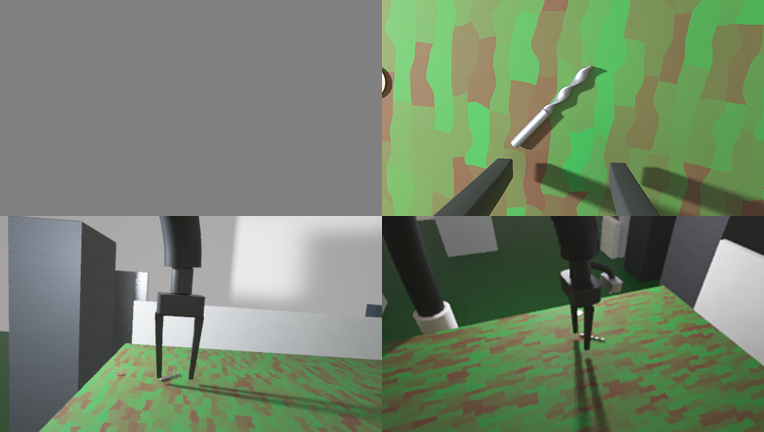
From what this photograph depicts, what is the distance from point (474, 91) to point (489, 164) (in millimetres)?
45

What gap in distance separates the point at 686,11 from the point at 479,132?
0.136m

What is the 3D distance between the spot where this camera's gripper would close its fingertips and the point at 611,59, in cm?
6.9

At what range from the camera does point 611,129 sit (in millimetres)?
148

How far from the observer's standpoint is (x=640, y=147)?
14.9cm

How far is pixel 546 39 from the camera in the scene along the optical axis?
14.1cm

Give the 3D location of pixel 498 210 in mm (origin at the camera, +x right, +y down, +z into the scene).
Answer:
(-47, 65, 159)

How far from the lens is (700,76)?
0.462ft

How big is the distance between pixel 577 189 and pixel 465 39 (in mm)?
109

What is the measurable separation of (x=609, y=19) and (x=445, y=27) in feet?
0.301

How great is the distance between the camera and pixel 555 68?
143 millimetres

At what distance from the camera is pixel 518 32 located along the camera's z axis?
14.1 centimetres

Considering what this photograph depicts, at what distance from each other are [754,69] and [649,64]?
0.189 feet

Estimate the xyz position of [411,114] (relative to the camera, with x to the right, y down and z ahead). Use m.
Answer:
(-0.097, 0.004, 0.151)

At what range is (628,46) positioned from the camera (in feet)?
0.459

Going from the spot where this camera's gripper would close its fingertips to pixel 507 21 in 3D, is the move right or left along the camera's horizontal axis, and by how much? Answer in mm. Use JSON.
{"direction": "left", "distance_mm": 30}

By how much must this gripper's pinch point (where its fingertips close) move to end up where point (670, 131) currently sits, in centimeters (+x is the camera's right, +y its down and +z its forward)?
(6.3, -2.1, 0.6)

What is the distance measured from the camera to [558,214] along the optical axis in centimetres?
15.8

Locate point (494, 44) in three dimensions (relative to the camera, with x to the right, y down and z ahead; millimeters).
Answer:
(-44, -36, 142)

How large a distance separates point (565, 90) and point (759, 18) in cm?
11.1

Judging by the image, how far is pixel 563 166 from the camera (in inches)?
6.00
